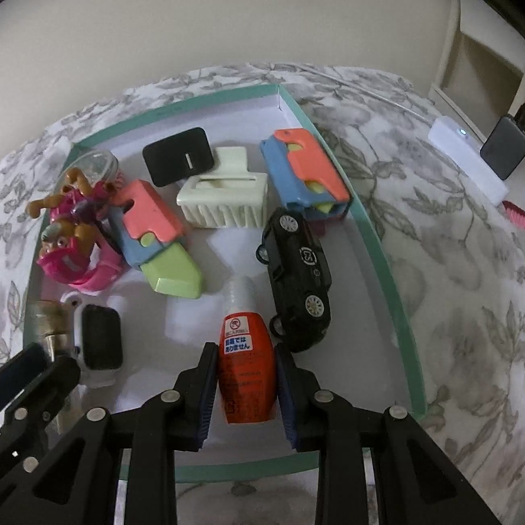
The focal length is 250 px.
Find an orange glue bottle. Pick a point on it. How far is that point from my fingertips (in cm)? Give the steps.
Where the fingertips would meet: pixel (245, 353), depth ≈ 12.9 cm
Orange glue bottle: pixel (246, 363), depth ≈ 10.2 cm
Ahead = object depth - fingertip depth = 10.2 - 12.9 = -2.7 cm
Right of the fingertips ≈ 0.1 cm
Down from the fingertips ≈ -0.3 cm
Straight-line distance = √(ahead² + right² + down²) = √((-2.7)² + 0.1² + (-0.3)²) = 2.7 cm
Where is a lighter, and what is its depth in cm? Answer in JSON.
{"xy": [49, 322], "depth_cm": 10.0}
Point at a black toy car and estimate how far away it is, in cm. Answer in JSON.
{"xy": [297, 278], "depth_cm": 11.1}
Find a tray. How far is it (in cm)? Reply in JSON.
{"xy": [389, 284], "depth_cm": 11.1}
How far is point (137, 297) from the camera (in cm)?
14.9
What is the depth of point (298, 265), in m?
0.112
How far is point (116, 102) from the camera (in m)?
0.274
